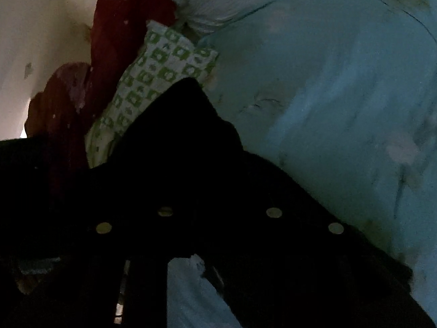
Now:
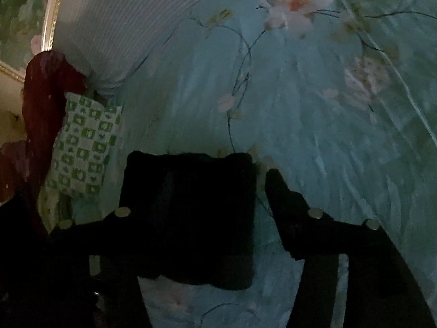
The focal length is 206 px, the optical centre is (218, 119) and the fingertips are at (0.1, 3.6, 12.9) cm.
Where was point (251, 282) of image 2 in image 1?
out of view
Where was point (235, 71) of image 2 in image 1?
[425, 103]
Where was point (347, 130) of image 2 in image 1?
out of view
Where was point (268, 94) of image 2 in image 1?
out of view
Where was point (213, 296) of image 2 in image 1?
out of view
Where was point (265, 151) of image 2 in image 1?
[425, 261]
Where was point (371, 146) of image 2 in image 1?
out of view
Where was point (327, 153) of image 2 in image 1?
out of view
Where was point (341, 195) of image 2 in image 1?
out of view
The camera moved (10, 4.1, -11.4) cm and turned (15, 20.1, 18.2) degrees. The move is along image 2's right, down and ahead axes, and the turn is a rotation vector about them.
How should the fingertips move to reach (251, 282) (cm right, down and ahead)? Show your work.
In image 1: out of view, so can't triangulate
Depth by eye ≈ 14.6 cm
Right of the camera ≈ 3.0 cm
Down from the camera ≈ 15.2 cm
Offset = (right, down, depth) - fingertips = (3.0, 15.2, 14.6) - (0.1, 3.6, 12.9) = (2.9, 11.6, 1.7) cm
Between the fingers? no
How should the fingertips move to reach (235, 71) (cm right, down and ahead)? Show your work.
In image 1: (425, 103)
Lens distortion: too large to triangulate
Depth by eye ≈ 27.4 cm
Right of the camera ≈ 2.2 cm
Down from the camera ≈ -6.6 cm
Offset = (right, down, depth) - fingertips = (2.2, -6.6, 27.4) - (0.1, 3.6, 12.9) = (2.1, -10.2, 14.5) cm
Between the fingers? no
